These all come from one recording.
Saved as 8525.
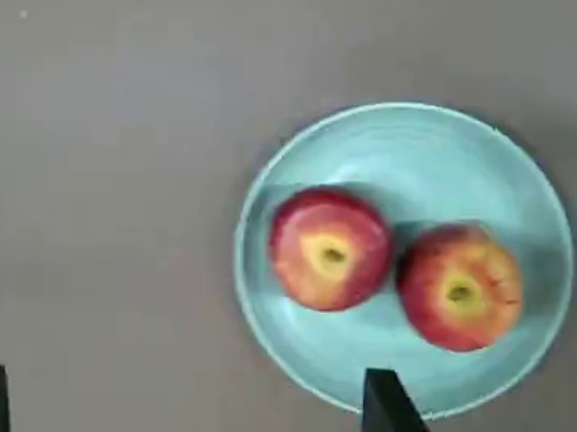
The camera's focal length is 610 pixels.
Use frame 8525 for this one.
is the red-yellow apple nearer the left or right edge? right
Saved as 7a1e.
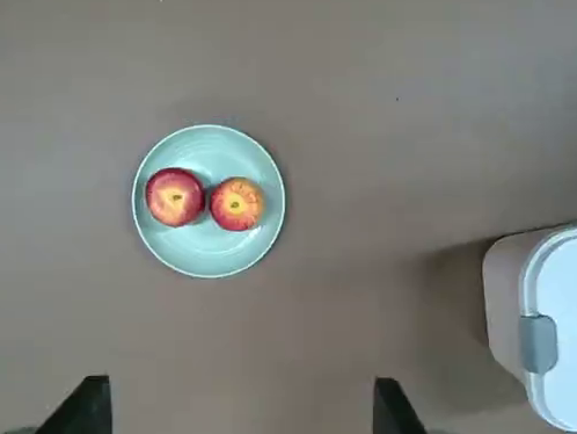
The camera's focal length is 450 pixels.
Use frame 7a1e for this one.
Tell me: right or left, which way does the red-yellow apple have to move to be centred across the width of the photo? right
